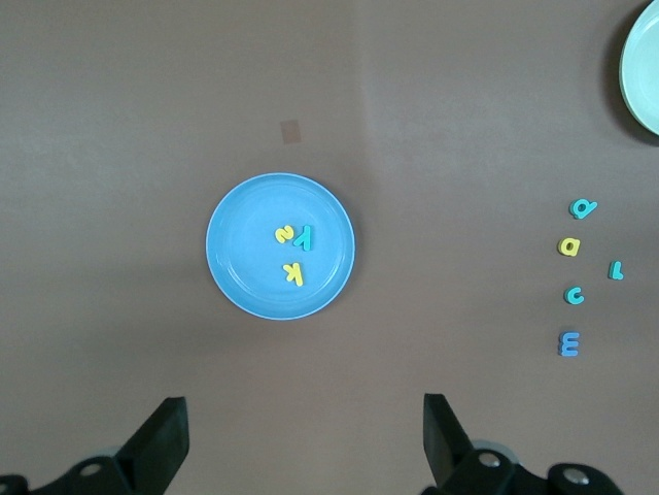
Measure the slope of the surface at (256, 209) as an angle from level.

8°.

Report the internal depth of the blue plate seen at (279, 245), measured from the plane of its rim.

1.8 cm.

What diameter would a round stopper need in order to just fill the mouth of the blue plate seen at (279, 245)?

18.7 cm.

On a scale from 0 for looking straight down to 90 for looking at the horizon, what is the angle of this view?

8°.

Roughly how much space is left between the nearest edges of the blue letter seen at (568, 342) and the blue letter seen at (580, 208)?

16.5 cm.

